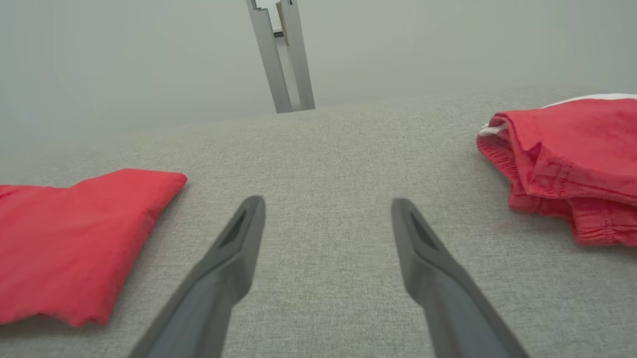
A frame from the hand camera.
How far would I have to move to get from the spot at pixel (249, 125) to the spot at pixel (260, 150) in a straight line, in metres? Around 0.095m, point to point.
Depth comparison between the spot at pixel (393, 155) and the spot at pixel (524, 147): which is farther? Farther: the spot at pixel (393, 155)
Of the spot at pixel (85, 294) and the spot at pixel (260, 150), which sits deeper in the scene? The spot at pixel (260, 150) is the farther one.
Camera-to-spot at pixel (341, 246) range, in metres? About 0.225m.
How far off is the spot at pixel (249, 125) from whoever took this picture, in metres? 0.433m from the camera.
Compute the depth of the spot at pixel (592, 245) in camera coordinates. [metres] 0.196m from the camera.
